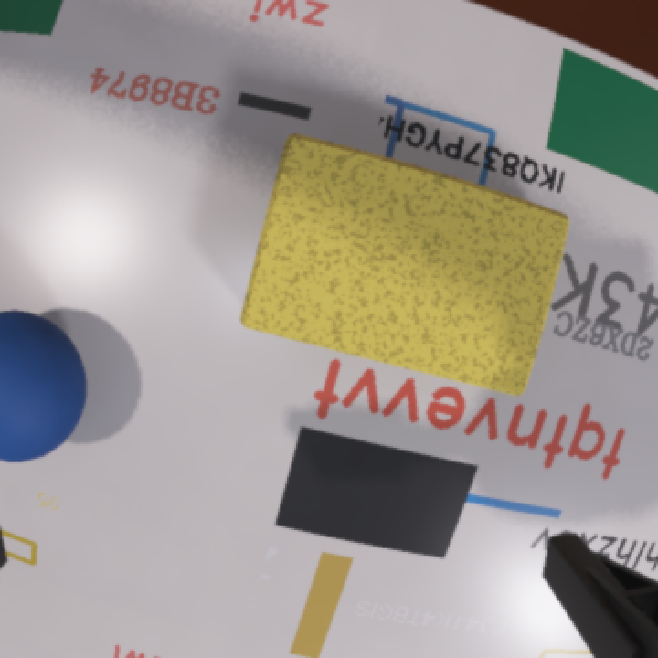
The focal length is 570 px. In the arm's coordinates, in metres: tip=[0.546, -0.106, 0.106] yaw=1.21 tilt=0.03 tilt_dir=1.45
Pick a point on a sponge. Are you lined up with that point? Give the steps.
Sponge: at (404, 265)
Spot straight below the gripper: (287, 395)
Error right in the image ≈ 0.040 m
Error up in the image ≈ 0.050 m
Image right, in the arm's axes = (cos(yaw), sin(yaw)) = (cos(1.21), sin(1.21)) = (0.353, 0.936)
Image up, in the arm's axes = (-sin(yaw), cos(yaw)) = (-0.936, 0.353)
Move = error right · image right + error up · image up = 0.040 · (0.353, 0.936) + 0.050 · (-0.936, 0.353) = (-0.033, 0.055) m
Goal = tip + move = (0.546, -0.106) + (-0.033, 0.055) = (0.513, -0.051) m
Length of the move = √((-0.033)² + 0.055²) = 0.064 m
Lined up (within 0.02 m)? 0.064 ≥ 0.02, so no
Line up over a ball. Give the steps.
Ball: at (13, 386)
Spot straight below the gripper: (287, 395)
Error right in the image ≈ -0.088 m
Error up in the image ≈ 0.014 m
Image right, in the arm's axes = (cos(yaw), sin(yaw)) = (cos(1.21), sin(1.21)) = (0.353, 0.936)
Image up, in the arm's axes = (-sin(yaw), cos(yaw)) = (-0.936, 0.353)
Move = error right · image right + error up · image up = -0.088 · (0.353, 0.936) + 0.014 · (-0.936, 0.353) = (-0.044, -0.077) m
Goal = tip + move = (0.546, -0.106) + (-0.044, -0.077) = (0.502, -0.183) m
Length of the move = √((-0.044)² + (-0.077)²) = 0.089 m
Already lined up (within 0.02 m)? 0.089 ≥ 0.02, so no
